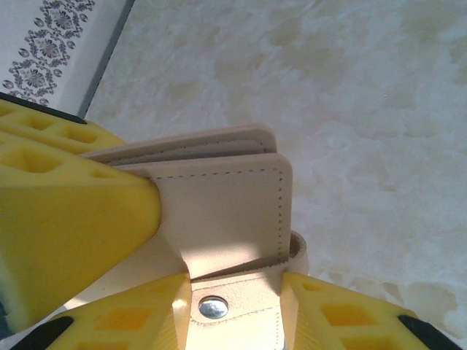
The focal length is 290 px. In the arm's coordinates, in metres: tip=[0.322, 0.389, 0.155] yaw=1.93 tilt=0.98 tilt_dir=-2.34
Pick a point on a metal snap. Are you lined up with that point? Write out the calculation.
Metal snap: pixel (213, 308)
Spot straight below the gripper: (235, 286)
Offset right in the picture: about -0.010 m
Offset up in the picture: about -0.007 m
Picture right, in the arm's axes = (cos(yaw), sin(yaw)) = (cos(1.93), sin(1.93)) = (-0.352, 0.936)
Picture up, in the arm's axes = (-sin(yaw), cos(yaw)) = (-0.936, -0.352)
Move = offset right * picture right + offset up * picture up = -0.010 * (-0.352, 0.936) + (-0.007) * (-0.936, -0.352) = (0.010, -0.007) m
Goal = tip + move = (0.322, 0.389) + (0.010, -0.007) = (0.332, 0.382) m
Length of the move = sqrt(0.010^2 + (-0.007)^2) = 0.012 m
Lined up (within 0.02 m)? 0.012 < 0.02, so yes
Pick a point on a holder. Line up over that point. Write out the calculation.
Holder: pixel (219, 197)
Spot straight below the gripper: (235, 286)
Offset right in the picture: about 0.011 m, after correcting for the viewing angle (in raw pixels, the point is left of the landing spot)
Offset up in the picture: about 0.021 m
Picture right, in the arm's axes = (cos(yaw), sin(yaw)) = (cos(1.93), sin(1.93)) = (-0.352, 0.936)
Picture up, in the arm's axes = (-sin(yaw), cos(yaw)) = (-0.936, -0.352)
Move = offset right * picture right + offset up * picture up = 0.011 * (-0.352, 0.936) + 0.021 * (-0.936, -0.352) = (-0.024, 0.003) m
Goal = tip + move = (0.322, 0.389) + (-0.024, 0.003) = (0.298, 0.392) m
Length of the move = sqrt((-0.024)^2 + 0.003^2) = 0.024 m
Lined up to begin with (within 0.02 m)? 0.024 >= 0.02, so no
